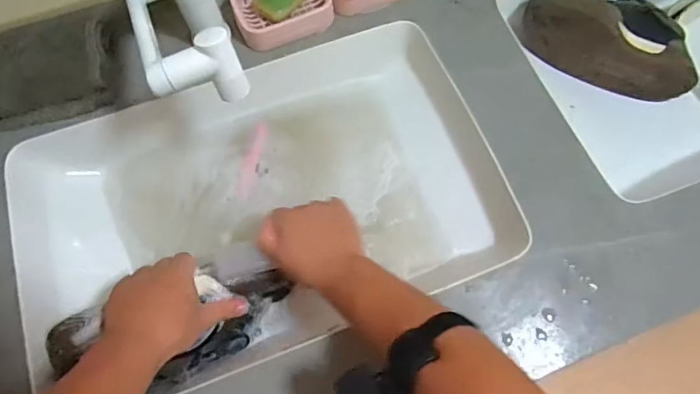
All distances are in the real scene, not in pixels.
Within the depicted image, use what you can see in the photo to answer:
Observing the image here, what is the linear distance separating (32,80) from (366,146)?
0.42 metres

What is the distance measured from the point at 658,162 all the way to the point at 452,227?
370 mm

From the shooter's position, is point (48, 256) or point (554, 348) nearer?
point (554, 348)

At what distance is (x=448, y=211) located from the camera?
0.63 metres

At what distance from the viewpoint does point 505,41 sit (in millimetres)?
634

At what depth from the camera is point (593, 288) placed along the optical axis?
1.751ft

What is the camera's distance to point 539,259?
53.7 cm

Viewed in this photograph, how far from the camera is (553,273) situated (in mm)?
530

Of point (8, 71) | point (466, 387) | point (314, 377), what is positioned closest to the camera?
point (466, 387)

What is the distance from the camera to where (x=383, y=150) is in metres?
0.66

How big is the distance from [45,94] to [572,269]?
2.127 ft

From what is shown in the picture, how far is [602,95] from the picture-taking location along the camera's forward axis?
2.791 feet

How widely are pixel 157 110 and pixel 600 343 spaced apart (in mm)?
592

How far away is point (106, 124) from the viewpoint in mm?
601

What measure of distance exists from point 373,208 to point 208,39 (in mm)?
308

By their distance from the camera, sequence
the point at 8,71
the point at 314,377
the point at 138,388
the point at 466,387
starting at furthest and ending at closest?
the point at 8,71
the point at 314,377
the point at 138,388
the point at 466,387

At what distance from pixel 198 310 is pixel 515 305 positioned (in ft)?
1.10

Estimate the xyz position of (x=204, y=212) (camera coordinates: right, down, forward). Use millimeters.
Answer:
(-194, 19, 645)

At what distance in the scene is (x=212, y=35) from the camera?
0.42 meters

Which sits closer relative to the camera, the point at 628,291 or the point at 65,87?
the point at 628,291

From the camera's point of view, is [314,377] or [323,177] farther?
[323,177]

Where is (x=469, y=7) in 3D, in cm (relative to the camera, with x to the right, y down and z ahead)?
(16.8, -26.6, 64.9)

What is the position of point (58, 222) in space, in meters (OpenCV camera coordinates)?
(-0.349, 0.029, 0.584)
